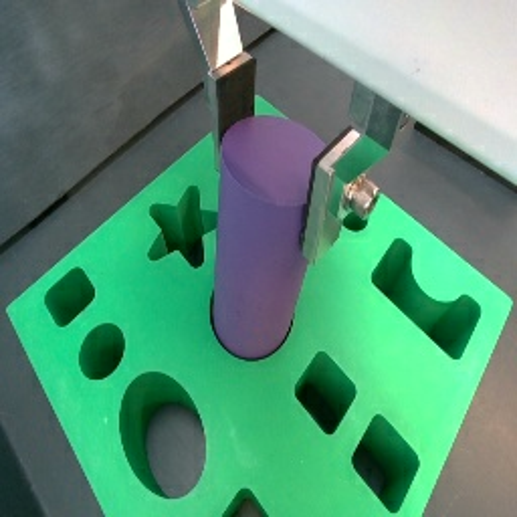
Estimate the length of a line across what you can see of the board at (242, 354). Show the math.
Real size ≈ 26.0 cm
Edge pixels: (36, 284), (458, 428)
Size in pixels = √((458 − 36)² + (428 − 284)²) = 446 px
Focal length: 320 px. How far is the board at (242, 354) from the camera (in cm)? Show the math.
Depth = focal length × real size / size in pixels = 320 × 26.0 / 446 = 18.7 cm
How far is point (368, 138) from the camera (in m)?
0.10
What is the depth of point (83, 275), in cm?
21.5
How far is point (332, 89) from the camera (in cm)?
37.5
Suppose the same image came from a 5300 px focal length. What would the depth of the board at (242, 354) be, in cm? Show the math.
Depth = focal length × real size / size in pixels = 5300 × 26.0 / 446 = 309.0 cm
